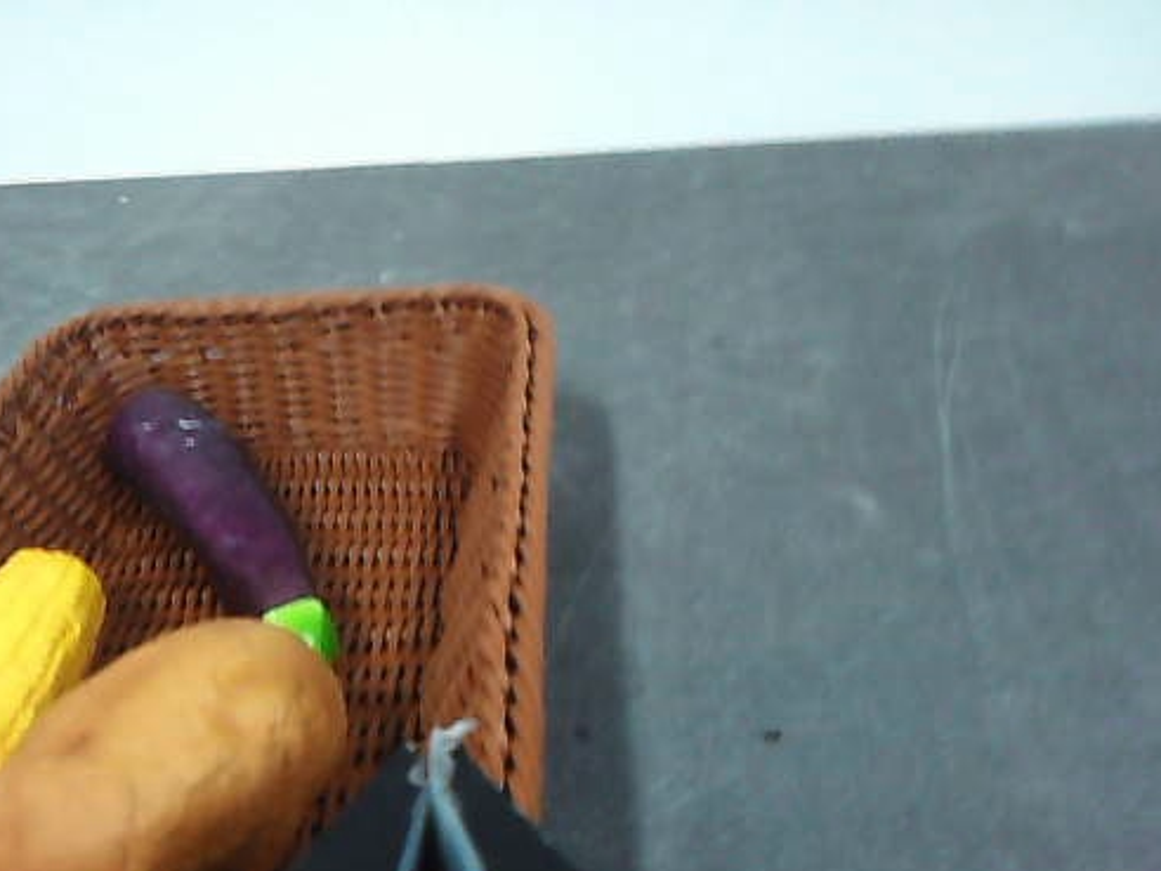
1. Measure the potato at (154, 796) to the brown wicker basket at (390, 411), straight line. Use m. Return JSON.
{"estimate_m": 0.223}
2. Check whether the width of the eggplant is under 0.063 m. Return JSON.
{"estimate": true}
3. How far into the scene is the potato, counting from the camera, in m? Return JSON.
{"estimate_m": 0.219}
